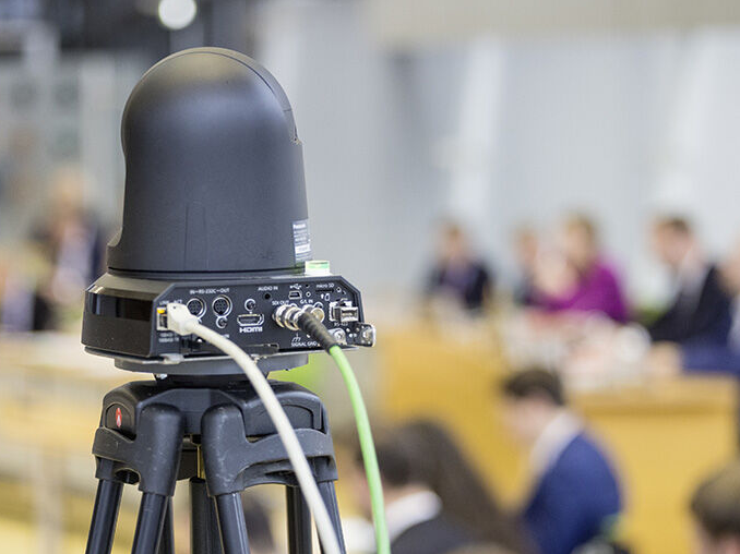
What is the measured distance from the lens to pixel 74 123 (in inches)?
489

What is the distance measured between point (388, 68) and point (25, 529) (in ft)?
22.8

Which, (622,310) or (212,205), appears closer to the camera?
(212,205)

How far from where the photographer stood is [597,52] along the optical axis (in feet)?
40.4

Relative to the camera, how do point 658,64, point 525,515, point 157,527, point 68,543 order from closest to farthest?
point 157,527 < point 525,515 < point 68,543 < point 658,64

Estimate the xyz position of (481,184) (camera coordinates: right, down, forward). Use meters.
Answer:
(1.05, -0.87, 13.03)

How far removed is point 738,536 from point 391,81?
10.4 meters

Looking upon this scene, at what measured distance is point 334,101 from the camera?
1313 centimetres

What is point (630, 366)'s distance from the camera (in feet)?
21.5

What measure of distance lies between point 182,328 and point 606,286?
7.93 metres

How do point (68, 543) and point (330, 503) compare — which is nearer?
point (330, 503)

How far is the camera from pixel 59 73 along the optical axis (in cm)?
1245

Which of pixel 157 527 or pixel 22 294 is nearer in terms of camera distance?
pixel 157 527

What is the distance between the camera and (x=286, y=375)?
5.11 m

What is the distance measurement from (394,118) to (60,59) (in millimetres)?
3285

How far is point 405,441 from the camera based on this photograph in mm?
3855

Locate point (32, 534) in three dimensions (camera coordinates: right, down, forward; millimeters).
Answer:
(-1840, 1406, 7362)

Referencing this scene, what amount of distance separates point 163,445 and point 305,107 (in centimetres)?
1212

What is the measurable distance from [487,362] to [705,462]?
173 centimetres

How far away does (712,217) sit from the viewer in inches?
460

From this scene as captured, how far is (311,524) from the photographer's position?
1.22 meters

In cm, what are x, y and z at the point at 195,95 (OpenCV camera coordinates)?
(-14, -15, 111)

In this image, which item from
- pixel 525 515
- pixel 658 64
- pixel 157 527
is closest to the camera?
pixel 157 527
